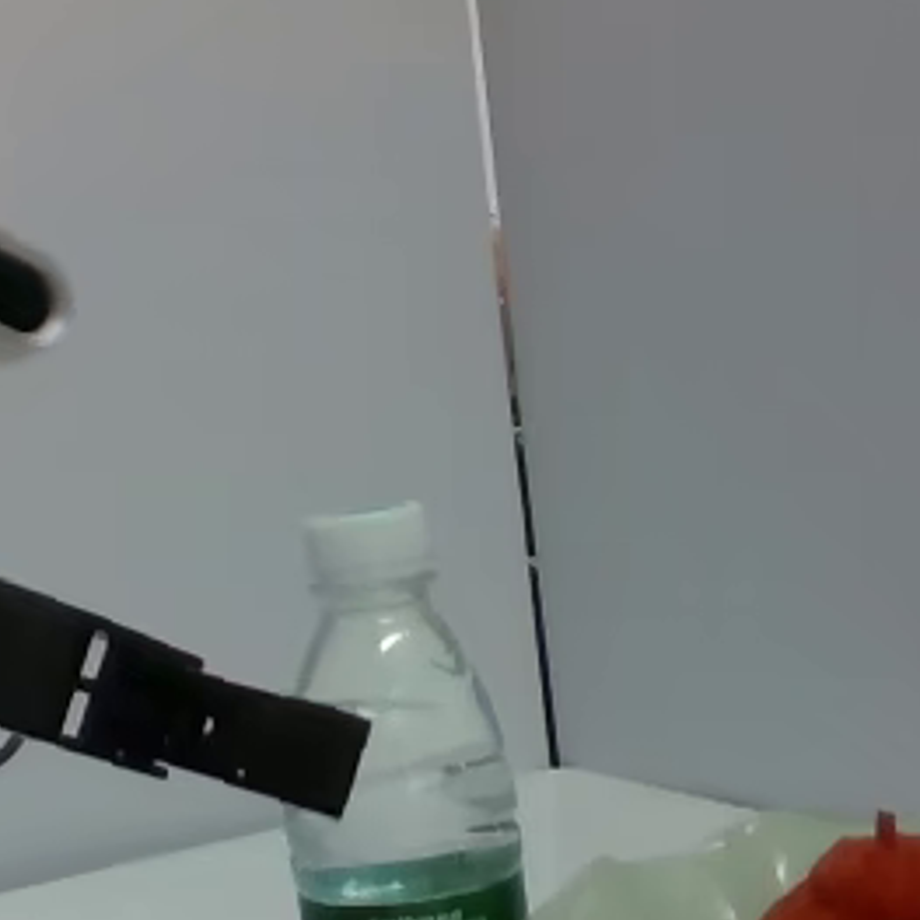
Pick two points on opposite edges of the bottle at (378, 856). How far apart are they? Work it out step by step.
Real size ≈ 5.7 cm
Edge pixels: (295, 866), (517, 842)
Size in the image = √((517 - 295)² + (866 - 842)²) = 223 px
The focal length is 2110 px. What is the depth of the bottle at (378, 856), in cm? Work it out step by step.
Depth = focal length × real size / size in the image = 2110 × 5.7 / 223 = 53.9 cm
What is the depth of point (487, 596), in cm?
103.1
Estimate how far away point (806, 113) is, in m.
0.801
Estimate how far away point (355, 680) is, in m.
0.531
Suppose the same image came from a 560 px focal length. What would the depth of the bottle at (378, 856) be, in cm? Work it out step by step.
Depth = focal length × real size / size in the image = 560 × 5.7 / 223 = 14.3 cm
